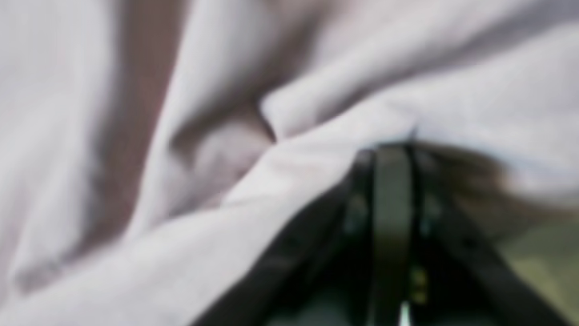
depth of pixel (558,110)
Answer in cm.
Roughly 9.3 centimetres from the viewpoint.
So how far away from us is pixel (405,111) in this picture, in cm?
Looks like 11.0 centimetres.
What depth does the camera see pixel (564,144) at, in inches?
Roughly 3.7 inches from the viewpoint.
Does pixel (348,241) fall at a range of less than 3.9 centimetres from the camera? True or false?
false
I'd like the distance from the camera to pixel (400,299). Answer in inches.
3.7 inches.
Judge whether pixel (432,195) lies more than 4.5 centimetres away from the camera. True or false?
true
